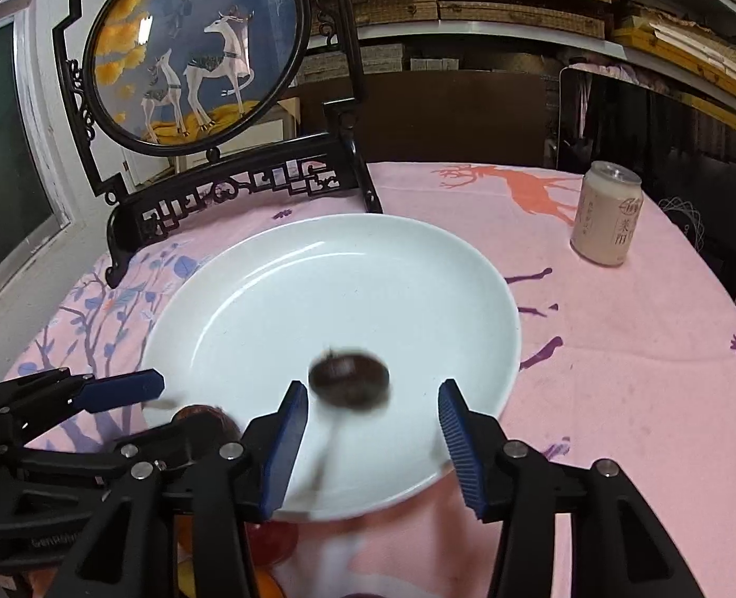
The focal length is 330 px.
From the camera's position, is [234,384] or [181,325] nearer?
[234,384]

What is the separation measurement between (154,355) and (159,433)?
0.118 meters

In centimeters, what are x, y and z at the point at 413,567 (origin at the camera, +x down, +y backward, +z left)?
(12.4, -11.1, -2.0)

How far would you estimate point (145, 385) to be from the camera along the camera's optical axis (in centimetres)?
14.9

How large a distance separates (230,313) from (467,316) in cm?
18.5

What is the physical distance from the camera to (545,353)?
189 mm

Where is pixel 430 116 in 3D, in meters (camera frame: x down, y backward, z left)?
(-0.578, -0.897, -0.195)

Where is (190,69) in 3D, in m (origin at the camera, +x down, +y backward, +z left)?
(-0.276, -0.271, 0.214)

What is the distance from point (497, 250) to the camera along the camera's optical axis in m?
0.285

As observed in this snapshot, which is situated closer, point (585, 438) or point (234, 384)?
point (585, 438)

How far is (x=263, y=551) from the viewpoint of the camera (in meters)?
0.108

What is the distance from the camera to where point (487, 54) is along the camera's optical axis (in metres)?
0.770

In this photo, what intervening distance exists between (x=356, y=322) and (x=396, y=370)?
0.051 meters

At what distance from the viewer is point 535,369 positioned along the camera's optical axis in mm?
183

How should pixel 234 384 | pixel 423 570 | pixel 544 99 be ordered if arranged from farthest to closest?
pixel 544 99 → pixel 234 384 → pixel 423 570

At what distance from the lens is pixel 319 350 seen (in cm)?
21.6

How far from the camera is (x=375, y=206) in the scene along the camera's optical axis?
353 millimetres

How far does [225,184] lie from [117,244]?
0.596 ft

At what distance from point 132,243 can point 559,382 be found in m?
0.541

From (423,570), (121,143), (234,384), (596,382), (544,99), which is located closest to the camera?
(423,570)

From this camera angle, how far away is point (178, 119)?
0.307 m

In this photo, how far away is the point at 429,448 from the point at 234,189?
1.267 feet

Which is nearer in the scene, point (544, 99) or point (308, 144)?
point (308, 144)
